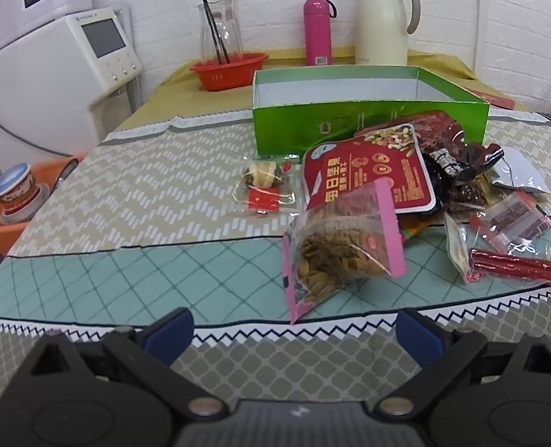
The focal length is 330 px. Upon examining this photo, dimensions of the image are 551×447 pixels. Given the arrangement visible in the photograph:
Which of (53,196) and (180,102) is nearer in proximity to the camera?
(53,196)

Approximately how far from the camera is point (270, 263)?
0.236m

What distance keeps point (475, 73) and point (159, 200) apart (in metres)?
0.921

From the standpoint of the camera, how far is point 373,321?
7.33 inches

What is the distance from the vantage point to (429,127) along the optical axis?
287mm

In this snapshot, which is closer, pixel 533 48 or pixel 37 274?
pixel 37 274

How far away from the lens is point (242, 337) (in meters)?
0.187

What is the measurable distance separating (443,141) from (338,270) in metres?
0.161

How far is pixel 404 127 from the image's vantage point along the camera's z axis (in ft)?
0.959

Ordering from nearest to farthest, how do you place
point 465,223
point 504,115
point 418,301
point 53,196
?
point 418,301
point 465,223
point 53,196
point 504,115

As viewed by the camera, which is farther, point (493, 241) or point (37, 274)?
point (37, 274)

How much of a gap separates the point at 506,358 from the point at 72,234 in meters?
0.362

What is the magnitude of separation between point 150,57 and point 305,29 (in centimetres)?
42.0

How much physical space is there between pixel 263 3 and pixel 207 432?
2.861ft

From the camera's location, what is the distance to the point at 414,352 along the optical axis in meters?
0.110

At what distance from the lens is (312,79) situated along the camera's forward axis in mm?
485

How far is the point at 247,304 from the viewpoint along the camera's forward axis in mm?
207

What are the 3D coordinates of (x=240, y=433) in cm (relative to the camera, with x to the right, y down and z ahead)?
(-0.7, 3.8, 5.1)

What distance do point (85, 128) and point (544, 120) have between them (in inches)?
38.67

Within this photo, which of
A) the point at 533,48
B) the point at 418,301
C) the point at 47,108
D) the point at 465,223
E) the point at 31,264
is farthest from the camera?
the point at 533,48

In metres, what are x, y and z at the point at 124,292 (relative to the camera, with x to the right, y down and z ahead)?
(-0.116, 0.052, 0.226)

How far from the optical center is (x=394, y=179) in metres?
0.231

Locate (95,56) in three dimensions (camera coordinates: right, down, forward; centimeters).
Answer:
(-40.2, -36.4, 56.7)
